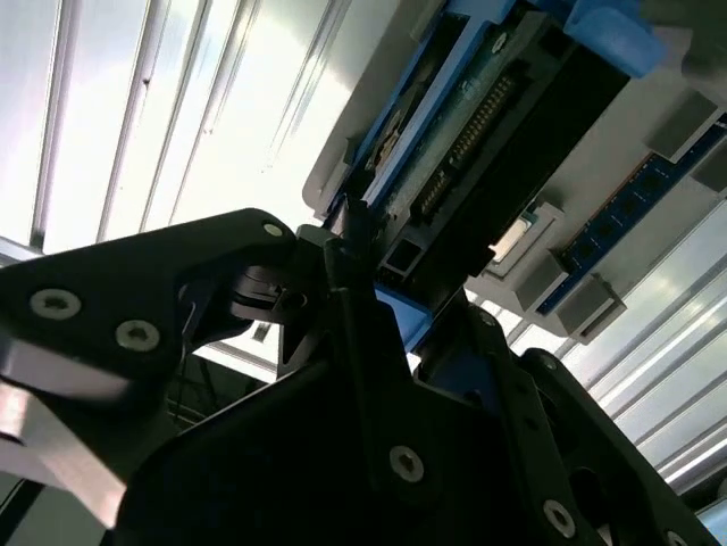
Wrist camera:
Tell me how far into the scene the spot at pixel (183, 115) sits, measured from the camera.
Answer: Around 25.2 cm.
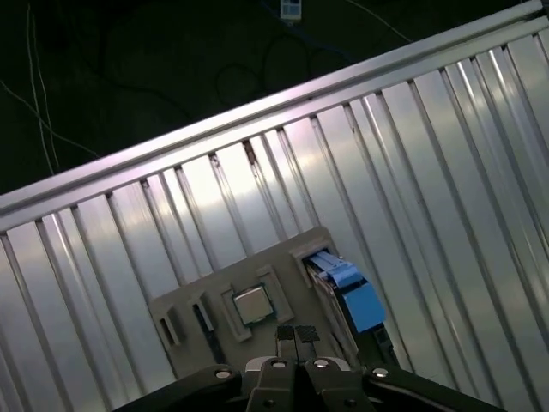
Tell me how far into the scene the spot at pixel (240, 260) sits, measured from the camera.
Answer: Around 36.4 cm.
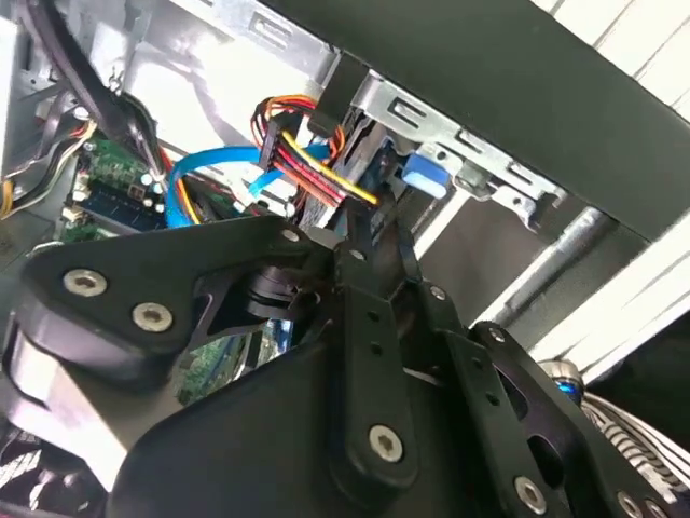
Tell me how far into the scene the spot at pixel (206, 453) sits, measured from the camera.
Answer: Around 5.7 cm.
